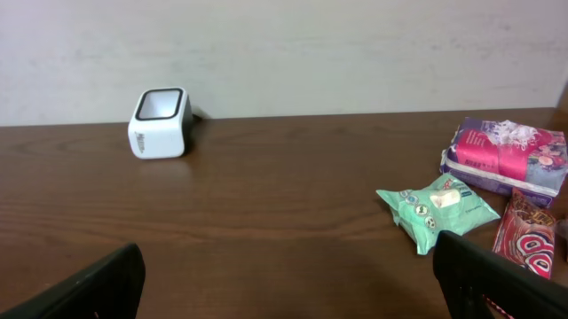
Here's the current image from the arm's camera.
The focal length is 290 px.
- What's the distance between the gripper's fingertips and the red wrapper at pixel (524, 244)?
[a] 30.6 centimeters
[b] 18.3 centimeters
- a
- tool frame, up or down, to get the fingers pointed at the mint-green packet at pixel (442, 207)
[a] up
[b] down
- b
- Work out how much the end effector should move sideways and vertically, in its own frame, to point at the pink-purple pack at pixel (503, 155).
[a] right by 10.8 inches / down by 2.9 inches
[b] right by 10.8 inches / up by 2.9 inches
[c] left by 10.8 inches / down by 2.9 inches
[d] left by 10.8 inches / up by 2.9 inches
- a
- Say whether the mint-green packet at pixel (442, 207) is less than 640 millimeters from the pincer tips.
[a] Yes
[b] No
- a
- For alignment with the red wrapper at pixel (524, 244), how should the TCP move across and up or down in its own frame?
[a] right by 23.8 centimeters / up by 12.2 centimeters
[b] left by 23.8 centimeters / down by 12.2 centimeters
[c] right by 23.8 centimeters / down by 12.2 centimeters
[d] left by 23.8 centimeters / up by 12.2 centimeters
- c
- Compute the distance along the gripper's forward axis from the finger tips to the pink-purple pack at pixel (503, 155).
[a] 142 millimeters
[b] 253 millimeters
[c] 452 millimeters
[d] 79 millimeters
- b
